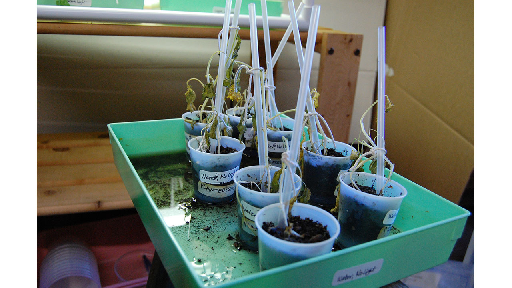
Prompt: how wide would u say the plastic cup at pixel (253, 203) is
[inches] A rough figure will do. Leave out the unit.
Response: 3

